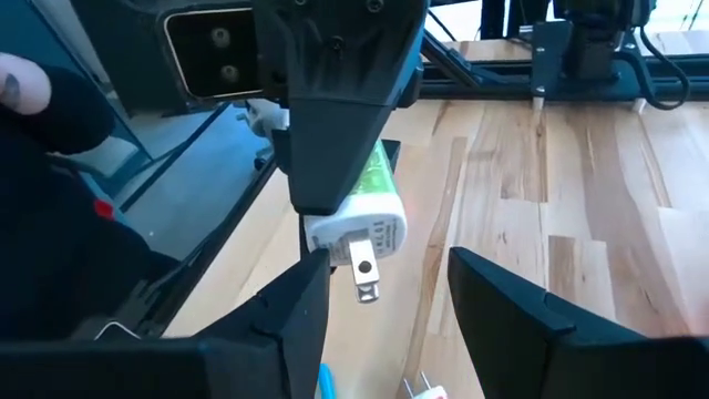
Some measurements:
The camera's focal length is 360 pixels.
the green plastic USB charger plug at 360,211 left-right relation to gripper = left
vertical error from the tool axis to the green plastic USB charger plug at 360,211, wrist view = up by 0.017 m
